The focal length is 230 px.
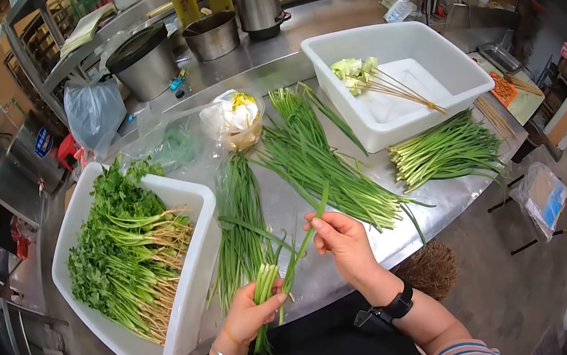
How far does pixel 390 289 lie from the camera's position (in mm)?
275

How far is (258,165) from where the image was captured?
1.858 ft

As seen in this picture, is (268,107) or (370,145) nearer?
(370,145)

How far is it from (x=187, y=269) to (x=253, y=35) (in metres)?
0.705

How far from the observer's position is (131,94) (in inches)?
23.61

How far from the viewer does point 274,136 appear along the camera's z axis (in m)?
0.599

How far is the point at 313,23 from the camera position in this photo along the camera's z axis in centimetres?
194.1

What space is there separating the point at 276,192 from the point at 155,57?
524 millimetres

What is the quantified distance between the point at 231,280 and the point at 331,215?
0.845 ft

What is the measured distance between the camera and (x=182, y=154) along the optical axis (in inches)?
21.70

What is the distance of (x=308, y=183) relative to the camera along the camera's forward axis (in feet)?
1.661

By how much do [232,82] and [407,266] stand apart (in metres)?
0.829

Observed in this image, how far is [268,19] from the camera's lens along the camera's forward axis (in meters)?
0.585

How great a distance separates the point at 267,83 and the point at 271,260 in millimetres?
530

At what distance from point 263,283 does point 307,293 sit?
126 mm

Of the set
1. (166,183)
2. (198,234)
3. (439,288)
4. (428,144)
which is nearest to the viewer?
(198,234)

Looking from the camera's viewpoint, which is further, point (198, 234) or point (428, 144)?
point (428, 144)

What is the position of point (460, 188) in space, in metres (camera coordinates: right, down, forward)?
(0.439, 0.035, 0.438)

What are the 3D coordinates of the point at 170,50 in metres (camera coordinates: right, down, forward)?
(-0.367, -0.394, 0.572)

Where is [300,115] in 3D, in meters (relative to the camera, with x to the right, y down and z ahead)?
(0.046, -0.170, 0.609)

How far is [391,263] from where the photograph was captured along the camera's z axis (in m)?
0.406

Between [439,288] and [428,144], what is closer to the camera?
[428,144]

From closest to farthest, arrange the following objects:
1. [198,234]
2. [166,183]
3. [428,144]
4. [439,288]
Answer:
[198,234]
[166,183]
[428,144]
[439,288]
